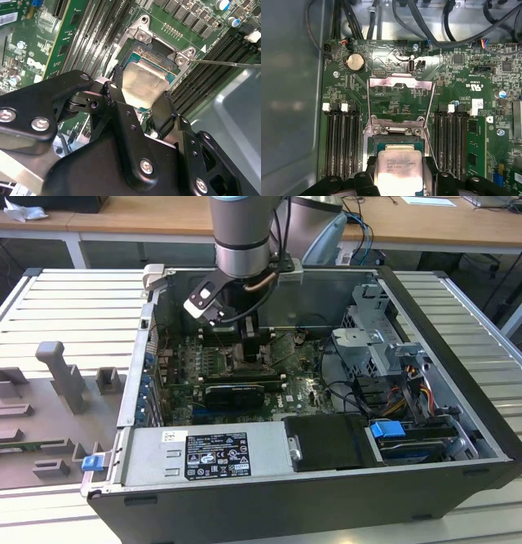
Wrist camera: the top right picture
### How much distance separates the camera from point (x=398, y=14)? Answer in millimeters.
Approx. 212 millimeters

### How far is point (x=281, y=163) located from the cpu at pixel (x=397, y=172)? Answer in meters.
Approx. 0.100 meters

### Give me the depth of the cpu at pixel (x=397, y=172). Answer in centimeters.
Approx. 15.4 centimeters

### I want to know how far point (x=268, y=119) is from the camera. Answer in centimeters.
Approx. 11.4 centimeters

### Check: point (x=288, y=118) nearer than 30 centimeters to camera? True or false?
True

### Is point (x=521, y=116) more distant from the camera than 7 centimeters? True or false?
True

